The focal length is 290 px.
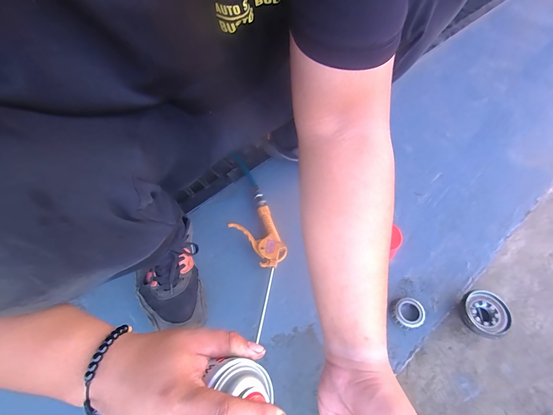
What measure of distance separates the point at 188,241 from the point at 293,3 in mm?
415

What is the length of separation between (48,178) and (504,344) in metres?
0.626

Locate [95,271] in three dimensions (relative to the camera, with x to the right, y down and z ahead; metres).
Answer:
(-0.137, 0.048, 0.217)

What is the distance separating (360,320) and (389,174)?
0.147 metres

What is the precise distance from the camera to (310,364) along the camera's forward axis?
0.464 m

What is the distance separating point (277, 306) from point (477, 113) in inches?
28.75

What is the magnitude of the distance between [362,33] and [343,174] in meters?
0.118

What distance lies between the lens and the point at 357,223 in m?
0.277

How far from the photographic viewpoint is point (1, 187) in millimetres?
143

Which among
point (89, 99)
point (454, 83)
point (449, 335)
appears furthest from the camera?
point (454, 83)

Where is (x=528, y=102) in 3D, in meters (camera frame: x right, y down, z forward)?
(0.693, -0.290, 0.787)

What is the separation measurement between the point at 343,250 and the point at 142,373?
19.8 cm

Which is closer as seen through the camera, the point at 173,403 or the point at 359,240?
the point at 173,403

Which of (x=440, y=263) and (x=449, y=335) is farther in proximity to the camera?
(x=440, y=263)

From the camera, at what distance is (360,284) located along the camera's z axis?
279mm

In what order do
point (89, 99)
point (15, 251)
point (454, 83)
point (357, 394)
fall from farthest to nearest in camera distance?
point (454, 83) > point (357, 394) > point (89, 99) > point (15, 251)

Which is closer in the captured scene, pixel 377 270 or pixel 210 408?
pixel 210 408

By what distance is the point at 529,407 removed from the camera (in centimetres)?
41.7

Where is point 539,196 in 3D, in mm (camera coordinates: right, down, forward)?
(565, -23, 614)

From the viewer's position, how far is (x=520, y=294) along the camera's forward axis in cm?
50.6

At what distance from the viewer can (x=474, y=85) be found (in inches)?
33.13

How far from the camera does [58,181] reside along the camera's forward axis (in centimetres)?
16.6

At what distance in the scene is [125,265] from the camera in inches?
9.90
